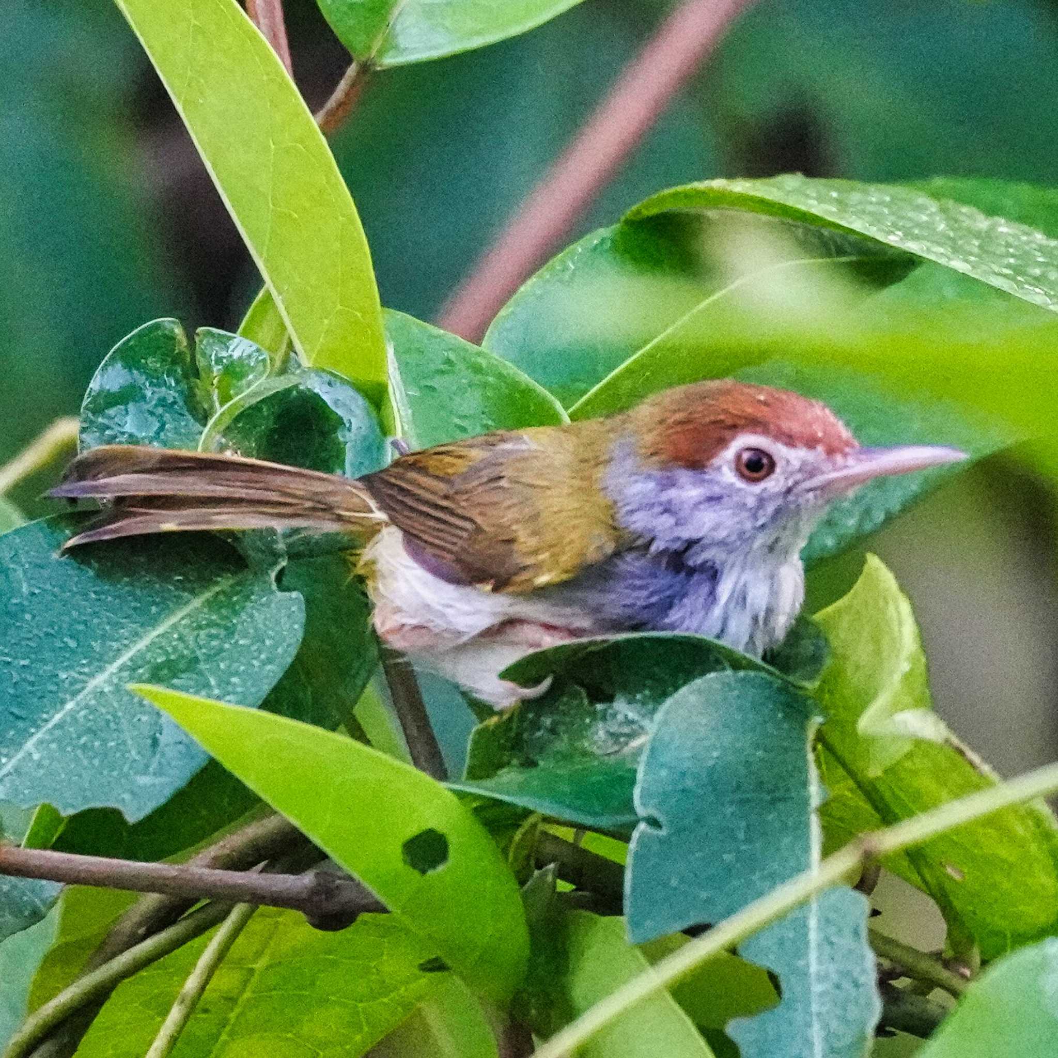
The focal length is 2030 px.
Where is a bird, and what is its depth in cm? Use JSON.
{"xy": [547, 519], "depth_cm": 28.7}
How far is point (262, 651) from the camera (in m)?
0.225
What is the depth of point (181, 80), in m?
0.248
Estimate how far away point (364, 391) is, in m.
0.260
